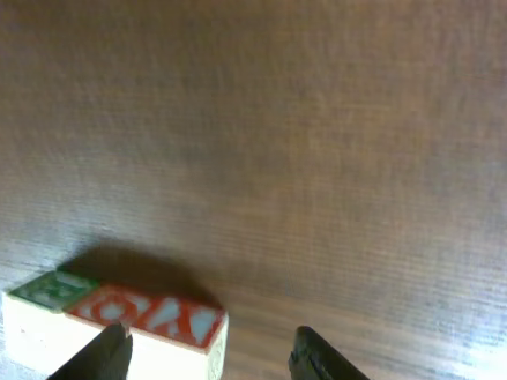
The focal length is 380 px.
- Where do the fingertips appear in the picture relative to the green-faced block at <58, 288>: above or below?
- Below.
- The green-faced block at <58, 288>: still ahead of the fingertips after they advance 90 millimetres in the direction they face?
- No.
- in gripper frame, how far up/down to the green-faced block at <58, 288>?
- 30 millimetres down.
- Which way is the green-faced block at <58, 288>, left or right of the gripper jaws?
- Left.
